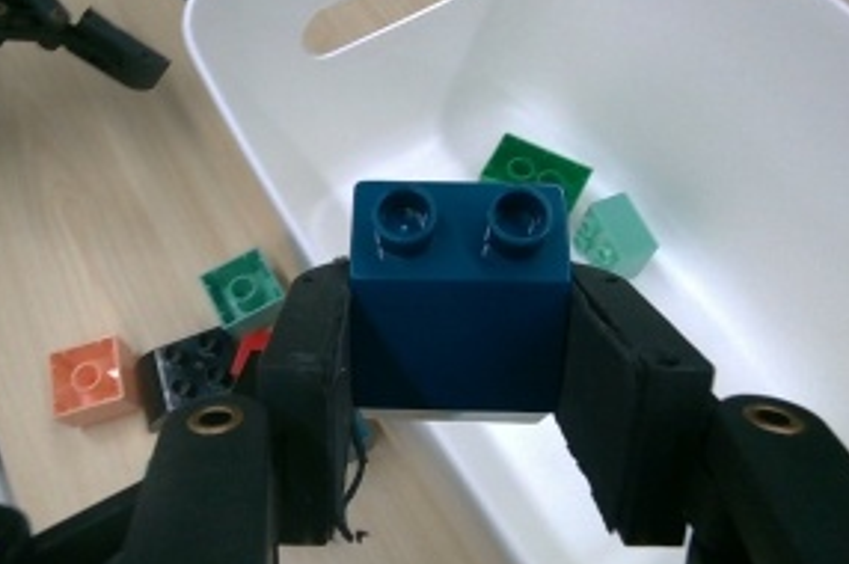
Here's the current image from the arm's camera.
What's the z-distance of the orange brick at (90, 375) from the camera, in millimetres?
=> 293
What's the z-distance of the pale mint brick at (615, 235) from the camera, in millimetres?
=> 292
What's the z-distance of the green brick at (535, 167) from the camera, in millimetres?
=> 325
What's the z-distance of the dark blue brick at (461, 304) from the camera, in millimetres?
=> 95
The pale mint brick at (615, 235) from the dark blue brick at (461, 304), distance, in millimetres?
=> 218
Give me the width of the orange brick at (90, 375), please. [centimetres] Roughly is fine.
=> 4
